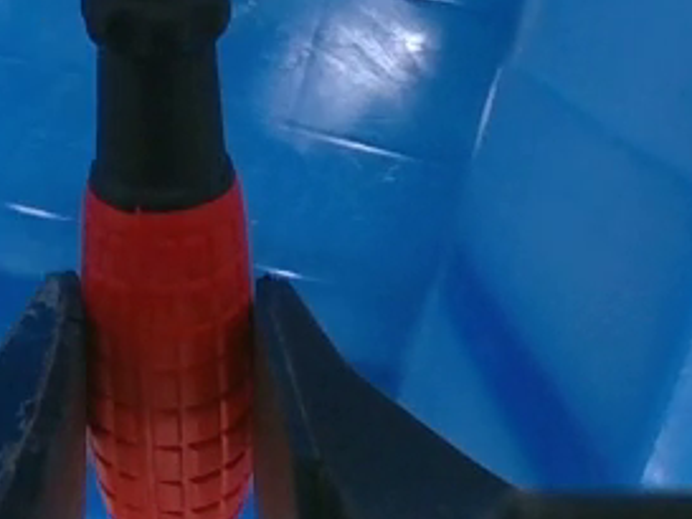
Operator: If I'm looking through this camera, how far away is the spot at pixel (518,183)?
A) 222 mm B) 140 mm
Robot: A) 222 mm
Operator: what depth is the spot at pixel (133,49) at
A) 439 mm B) 221 mm C) 873 mm D) 111 mm
Robot: D) 111 mm
Operator: how far away is the spot at pixel (548,391) from the camera in this shot
A) 318 mm B) 187 mm
Robot: B) 187 mm
Operator: Depth ordering question: the spot at pixel (368,512) in front of the spot at pixel (191,72) relative to the camera?
A) No B) Yes
Robot: B) Yes
Operator: What is the depth value of the spot at pixel (148,388)?
A) 87 mm B) 57 mm C) 200 mm D) 132 mm
Robot: D) 132 mm
Operator: Estimate how far from the lens the spot at pixel (594,178) is.
A) 188 mm B) 119 mm
Robot: A) 188 mm
